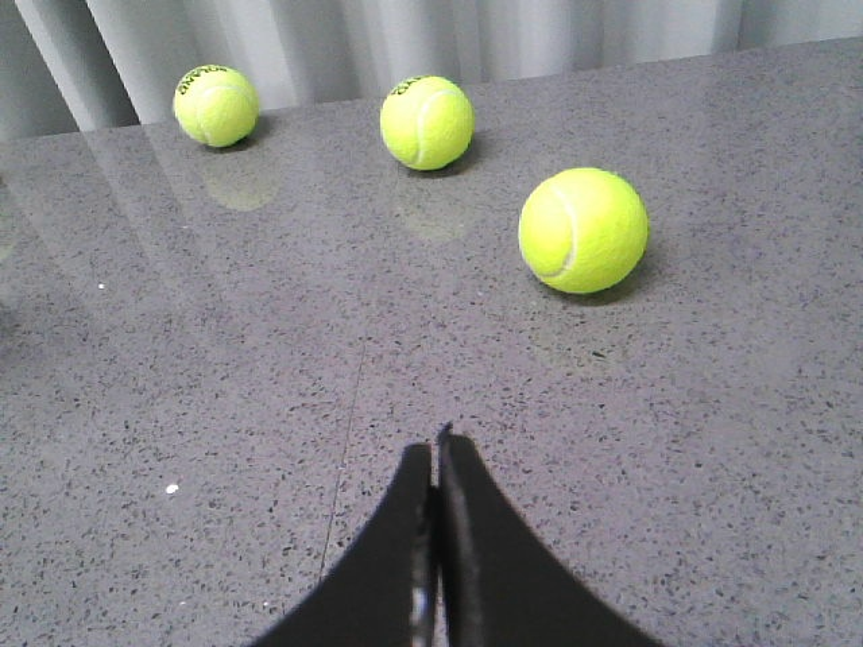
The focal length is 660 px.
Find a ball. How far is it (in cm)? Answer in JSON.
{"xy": [583, 223], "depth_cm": 33.1}
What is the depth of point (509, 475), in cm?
28.6
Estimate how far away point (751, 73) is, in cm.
54.4
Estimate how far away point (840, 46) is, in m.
0.559
